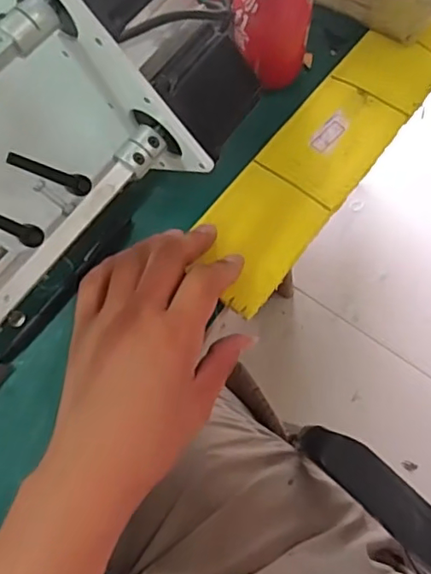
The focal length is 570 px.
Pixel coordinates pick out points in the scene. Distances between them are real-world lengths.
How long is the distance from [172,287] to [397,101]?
0.811ft

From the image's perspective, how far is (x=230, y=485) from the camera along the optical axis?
20.62 inches

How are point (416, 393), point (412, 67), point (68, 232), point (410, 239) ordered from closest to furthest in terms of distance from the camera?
point (68, 232) → point (412, 67) → point (416, 393) → point (410, 239)

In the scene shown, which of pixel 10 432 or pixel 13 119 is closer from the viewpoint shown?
pixel 13 119

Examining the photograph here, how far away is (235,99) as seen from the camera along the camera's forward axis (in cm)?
32.4

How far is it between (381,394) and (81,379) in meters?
0.886

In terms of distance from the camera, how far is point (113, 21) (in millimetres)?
271

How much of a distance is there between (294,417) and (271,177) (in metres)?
0.835

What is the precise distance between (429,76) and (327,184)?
0.453 feet

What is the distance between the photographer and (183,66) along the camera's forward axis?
30.1cm

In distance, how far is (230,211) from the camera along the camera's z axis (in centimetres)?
42.9

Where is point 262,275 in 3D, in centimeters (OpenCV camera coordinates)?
(3.5, -0.9, 41.5)

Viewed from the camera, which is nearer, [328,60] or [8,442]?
[8,442]

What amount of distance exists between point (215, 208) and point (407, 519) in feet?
1.000

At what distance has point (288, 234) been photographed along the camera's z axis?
423 millimetres

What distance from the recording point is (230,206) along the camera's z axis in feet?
1.411

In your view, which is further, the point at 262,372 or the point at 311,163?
the point at 262,372

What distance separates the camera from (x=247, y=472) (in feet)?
1.746

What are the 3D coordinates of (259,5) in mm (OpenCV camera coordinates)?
(32, -202, 398)

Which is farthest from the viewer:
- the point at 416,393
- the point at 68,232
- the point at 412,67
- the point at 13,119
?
the point at 416,393

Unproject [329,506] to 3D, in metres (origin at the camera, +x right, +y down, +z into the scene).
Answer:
(0.106, 0.200, 0.528)

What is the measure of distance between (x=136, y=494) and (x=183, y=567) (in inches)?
7.98

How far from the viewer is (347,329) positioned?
1.157 meters
